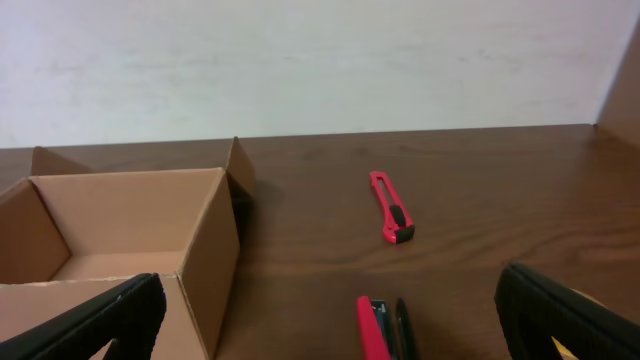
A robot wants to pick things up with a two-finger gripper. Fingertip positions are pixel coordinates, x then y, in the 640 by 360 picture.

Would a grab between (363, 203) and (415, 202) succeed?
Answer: Yes

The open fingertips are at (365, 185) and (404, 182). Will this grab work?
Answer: No

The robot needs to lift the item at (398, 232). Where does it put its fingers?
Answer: [[371, 204], [408, 203]]

